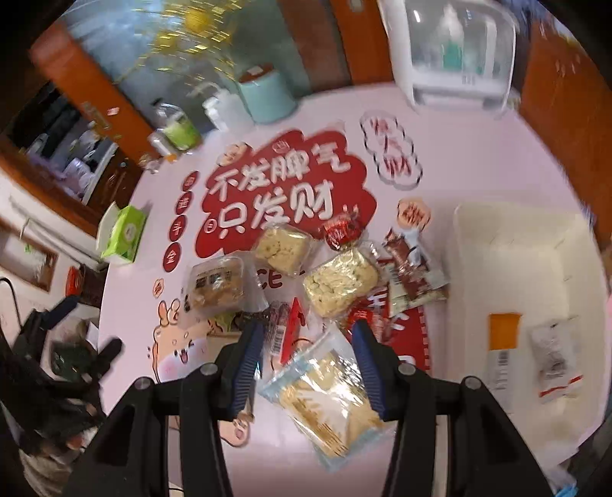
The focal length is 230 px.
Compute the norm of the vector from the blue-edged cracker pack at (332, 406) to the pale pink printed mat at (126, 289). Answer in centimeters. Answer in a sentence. The vector from the blue-edged cracker pack at (332, 406) to the pale pink printed mat at (126, 289) has a length of 51.0 cm.
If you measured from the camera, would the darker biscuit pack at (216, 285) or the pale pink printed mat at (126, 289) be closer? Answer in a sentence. From the camera's viewpoint, the closer of the darker biscuit pack at (216, 285) and the pale pink printed mat at (126, 289) is the darker biscuit pack.
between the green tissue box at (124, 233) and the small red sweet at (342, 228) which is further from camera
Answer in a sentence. Of the green tissue box at (124, 233) and the small red sweet at (342, 228), the more distant from the viewpoint is the green tissue box.
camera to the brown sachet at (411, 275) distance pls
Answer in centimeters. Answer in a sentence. In camera coordinates, the brown sachet at (411, 275) has a depth of 25.4 cm.
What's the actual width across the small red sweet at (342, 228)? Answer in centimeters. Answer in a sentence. From the image, the width of the small red sweet at (342, 228) is estimated at 5.6 cm.
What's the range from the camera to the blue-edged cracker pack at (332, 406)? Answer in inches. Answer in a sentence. The blue-edged cracker pack at (332, 406) lies at roughly 8.7 in from the camera.
